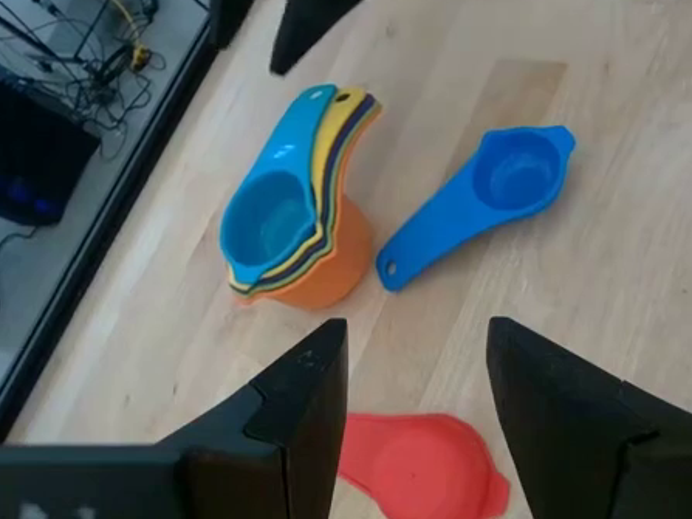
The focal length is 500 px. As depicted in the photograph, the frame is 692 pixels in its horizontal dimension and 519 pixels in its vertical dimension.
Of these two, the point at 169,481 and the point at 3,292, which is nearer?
the point at 169,481

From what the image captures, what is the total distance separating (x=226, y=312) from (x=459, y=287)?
178 mm

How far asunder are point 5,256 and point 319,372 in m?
2.90

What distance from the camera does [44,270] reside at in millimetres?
2248

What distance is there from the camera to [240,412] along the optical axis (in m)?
0.07

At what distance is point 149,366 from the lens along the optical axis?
1.301 ft

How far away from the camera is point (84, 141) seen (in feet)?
7.67

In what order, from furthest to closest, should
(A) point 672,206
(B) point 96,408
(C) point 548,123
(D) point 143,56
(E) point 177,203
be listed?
(D) point 143,56 → (E) point 177,203 → (B) point 96,408 → (C) point 548,123 → (A) point 672,206

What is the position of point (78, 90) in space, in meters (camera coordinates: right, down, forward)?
(-1.324, -0.837, 2.550)

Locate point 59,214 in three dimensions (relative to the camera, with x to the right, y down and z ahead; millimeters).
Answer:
(-1296, -204, 2340)

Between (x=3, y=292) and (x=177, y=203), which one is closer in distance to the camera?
(x=177, y=203)

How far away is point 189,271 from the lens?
1.350 ft

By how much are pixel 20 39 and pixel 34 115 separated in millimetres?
863

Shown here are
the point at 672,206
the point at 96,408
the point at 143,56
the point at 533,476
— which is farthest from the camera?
the point at 143,56

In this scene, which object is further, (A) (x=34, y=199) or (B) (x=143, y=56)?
(B) (x=143, y=56)

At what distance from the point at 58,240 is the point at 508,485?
245.0 centimetres

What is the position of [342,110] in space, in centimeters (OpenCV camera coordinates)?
(-0.1, -8.9, 30.1)

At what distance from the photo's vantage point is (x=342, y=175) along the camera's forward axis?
29.1 cm

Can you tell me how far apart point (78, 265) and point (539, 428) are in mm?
477

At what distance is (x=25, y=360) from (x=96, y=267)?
3.94 inches

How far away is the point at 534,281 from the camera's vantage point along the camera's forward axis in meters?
0.26

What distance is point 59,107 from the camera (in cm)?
231.1

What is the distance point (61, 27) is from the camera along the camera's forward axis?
290.1cm
